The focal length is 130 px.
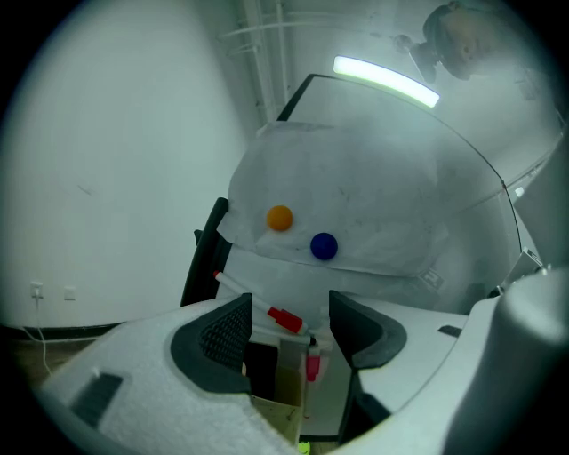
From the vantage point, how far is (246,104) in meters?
1.61

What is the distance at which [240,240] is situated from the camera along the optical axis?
0.15 m

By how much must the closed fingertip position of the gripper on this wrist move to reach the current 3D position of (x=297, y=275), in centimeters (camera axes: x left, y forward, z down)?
(-0.3, 2.8, -0.3)

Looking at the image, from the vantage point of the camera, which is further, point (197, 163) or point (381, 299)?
point (197, 163)

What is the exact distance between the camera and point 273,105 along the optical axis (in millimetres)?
1771

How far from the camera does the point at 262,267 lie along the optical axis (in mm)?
142

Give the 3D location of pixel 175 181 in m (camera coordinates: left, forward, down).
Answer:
(0.990, 0.963, -0.409)

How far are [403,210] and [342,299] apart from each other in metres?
0.14

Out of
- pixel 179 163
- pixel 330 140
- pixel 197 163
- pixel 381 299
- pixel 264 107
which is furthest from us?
pixel 264 107

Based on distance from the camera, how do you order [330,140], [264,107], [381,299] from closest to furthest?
[381,299], [330,140], [264,107]

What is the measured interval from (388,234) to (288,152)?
0.17 meters

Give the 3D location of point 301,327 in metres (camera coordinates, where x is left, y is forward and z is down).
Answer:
(-0.015, 0.115, 0.099)

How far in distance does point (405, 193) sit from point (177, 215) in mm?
1455

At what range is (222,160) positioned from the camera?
1.48 m

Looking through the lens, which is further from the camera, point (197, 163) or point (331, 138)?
point (197, 163)

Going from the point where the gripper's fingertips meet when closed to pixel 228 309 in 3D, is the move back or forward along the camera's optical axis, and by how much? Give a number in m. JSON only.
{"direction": "back", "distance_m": 0.045}

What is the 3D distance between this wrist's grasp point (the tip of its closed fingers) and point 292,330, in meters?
0.05

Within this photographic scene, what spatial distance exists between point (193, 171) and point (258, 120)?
1.71 meters

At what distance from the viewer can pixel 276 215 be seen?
0.490 feet

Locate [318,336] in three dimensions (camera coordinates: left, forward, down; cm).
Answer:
(-3.4, 11.8, 11.5)

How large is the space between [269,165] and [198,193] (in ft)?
4.62

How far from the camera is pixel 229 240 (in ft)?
0.47

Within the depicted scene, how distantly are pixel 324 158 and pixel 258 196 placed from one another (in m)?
0.10

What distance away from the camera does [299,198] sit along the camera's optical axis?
15.9 cm

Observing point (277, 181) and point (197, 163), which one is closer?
point (277, 181)

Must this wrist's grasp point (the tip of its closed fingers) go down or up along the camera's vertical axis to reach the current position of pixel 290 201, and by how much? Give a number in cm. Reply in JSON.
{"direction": "up", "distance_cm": 8.5}

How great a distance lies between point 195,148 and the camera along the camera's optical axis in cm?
107.6
